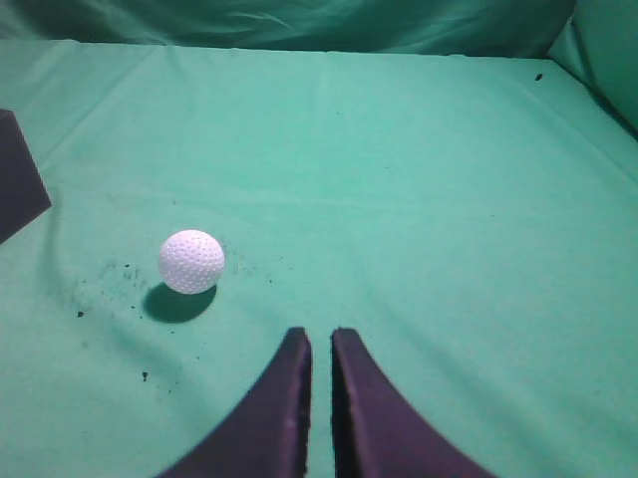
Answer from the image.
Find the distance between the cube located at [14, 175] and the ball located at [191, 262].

Around 6.3 inches, point to point.

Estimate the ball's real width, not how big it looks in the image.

It's about 1.5 inches across.

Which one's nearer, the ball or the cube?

The nearer one is the ball.

